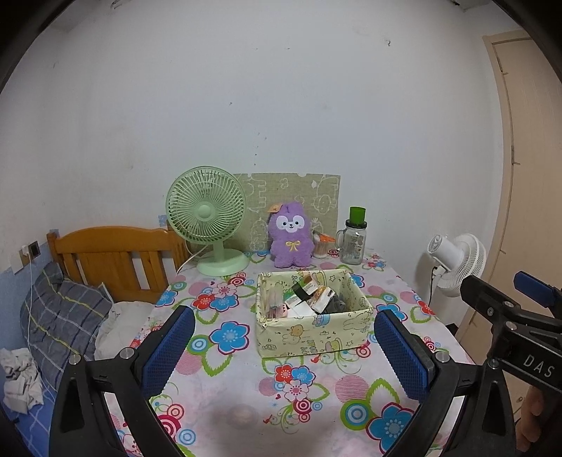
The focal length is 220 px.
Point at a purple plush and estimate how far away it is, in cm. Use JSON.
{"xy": [289, 226], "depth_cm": 68.3}
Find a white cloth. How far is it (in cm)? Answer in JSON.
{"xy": [125, 319], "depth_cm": 50.7}
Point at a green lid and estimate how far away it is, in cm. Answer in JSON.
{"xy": [355, 211], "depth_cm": 64.4}
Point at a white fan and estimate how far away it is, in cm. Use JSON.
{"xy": [461, 256], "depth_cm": 66.6}
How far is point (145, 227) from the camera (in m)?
0.734
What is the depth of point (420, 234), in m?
0.833
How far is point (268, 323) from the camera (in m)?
0.310
